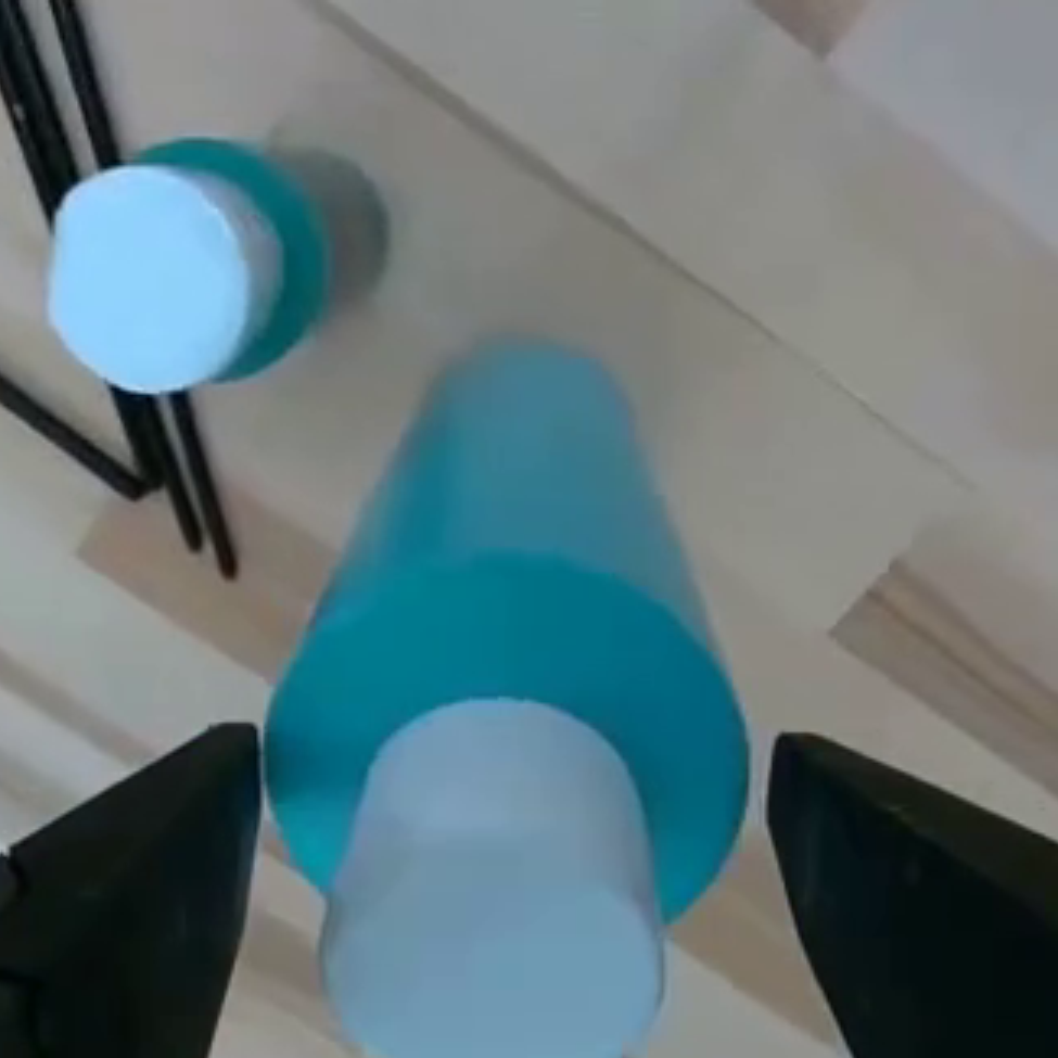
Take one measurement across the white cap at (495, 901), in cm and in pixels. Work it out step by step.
Real size ~ 2.5 cm
Edge pixels: (330, 901), (655, 901)
Size in the image = 655 - 330 = 325 px
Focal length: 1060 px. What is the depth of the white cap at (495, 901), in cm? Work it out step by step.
Distance = focal length * real size / size in the image = 1060 * 2.5 / 325 = 8.2 cm
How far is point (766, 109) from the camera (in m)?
0.20
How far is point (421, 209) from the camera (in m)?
0.21
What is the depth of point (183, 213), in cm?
12.3
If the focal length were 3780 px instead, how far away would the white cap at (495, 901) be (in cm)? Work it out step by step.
Distance = focal length * real size / size in the image = 3780 * 2.5 / 325 = 29.1 cm
